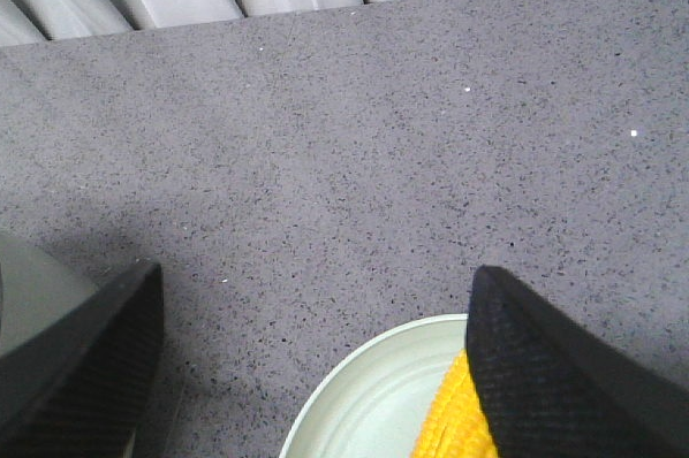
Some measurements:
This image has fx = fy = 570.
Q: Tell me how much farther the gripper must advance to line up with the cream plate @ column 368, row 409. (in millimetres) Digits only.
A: 139
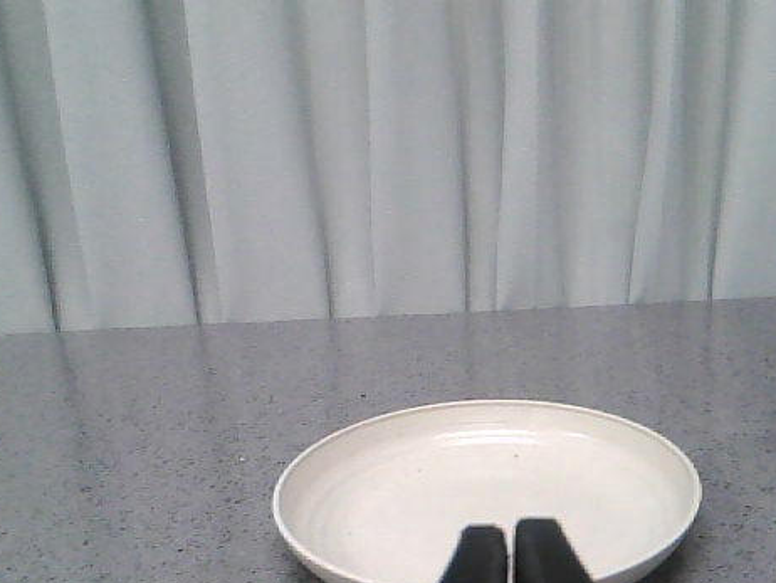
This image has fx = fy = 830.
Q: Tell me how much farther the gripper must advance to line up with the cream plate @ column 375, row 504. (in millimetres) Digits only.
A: 260
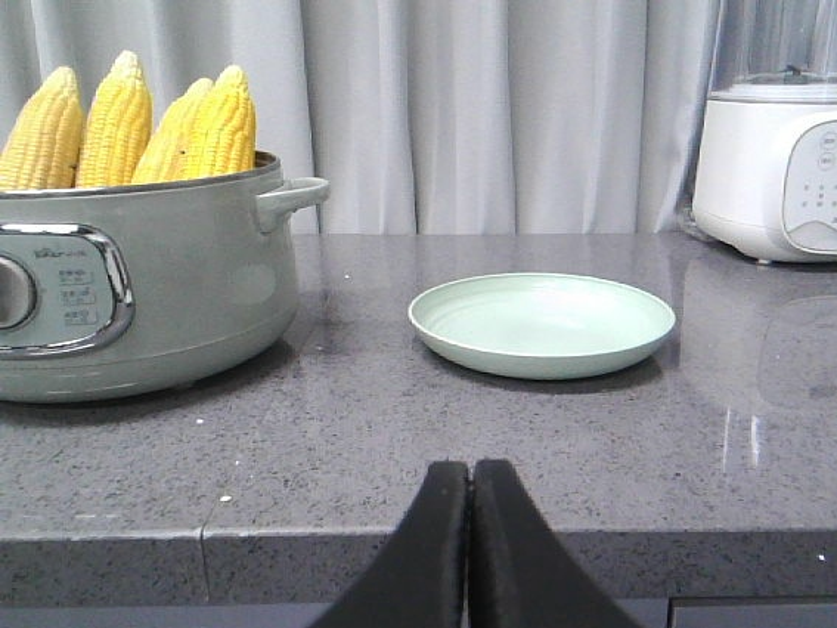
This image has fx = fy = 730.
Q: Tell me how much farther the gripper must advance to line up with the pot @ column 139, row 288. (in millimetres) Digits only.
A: 304
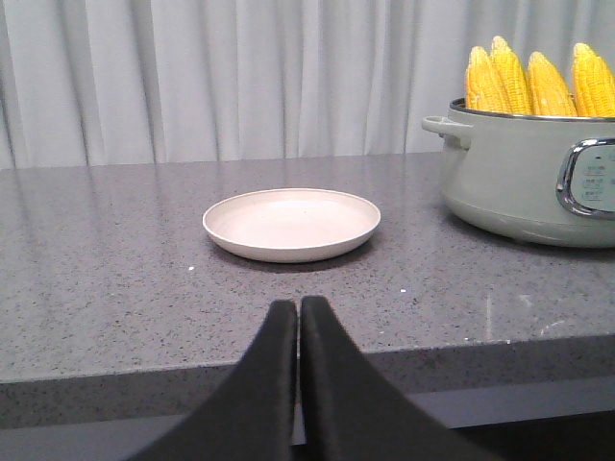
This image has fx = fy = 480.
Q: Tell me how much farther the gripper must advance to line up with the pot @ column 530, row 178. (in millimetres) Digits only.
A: 332
